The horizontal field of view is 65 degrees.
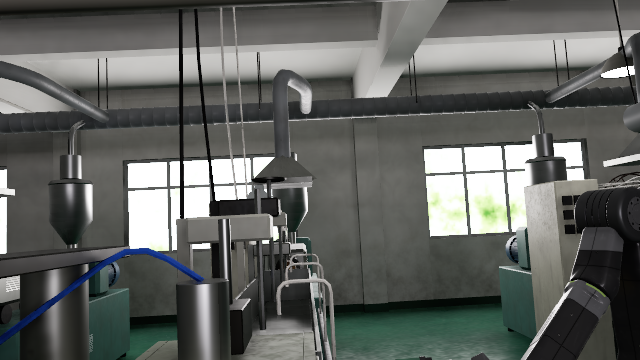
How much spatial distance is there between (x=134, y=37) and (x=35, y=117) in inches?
60.38

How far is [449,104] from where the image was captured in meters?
6.094

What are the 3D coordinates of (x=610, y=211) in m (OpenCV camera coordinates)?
(0.523, 0.057, 0.901)

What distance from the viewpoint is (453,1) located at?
588.7 centimetres

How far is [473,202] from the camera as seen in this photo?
13.784 metres

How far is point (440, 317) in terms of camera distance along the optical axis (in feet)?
24.947

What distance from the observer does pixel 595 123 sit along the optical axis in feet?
29.313

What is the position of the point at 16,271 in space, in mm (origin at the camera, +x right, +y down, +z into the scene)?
(-316, 95, 521)

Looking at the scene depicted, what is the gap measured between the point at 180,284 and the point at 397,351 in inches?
213.52

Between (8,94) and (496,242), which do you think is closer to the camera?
(8,94)

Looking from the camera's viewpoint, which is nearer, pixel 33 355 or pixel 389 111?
pixel 33 355

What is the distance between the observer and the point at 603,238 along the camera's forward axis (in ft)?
2.966

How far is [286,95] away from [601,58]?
21.189 feet

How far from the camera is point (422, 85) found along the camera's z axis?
8.900m

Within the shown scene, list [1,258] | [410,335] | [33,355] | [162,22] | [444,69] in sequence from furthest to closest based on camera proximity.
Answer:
[444,69]
[410,335]
[162,22]
[33,355]
[1,258]

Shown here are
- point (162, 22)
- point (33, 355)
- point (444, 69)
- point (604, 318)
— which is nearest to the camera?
point (33, 355)

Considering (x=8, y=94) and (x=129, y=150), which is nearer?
(x=8, y=94)

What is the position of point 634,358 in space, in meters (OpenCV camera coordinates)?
(0.589, 0.334, 0.938)

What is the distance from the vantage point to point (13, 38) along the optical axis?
5712mm

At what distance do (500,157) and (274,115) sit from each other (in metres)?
10.878

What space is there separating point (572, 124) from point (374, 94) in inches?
164.45

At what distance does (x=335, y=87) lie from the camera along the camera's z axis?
884.7cm

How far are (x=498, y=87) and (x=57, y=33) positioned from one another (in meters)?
6.975
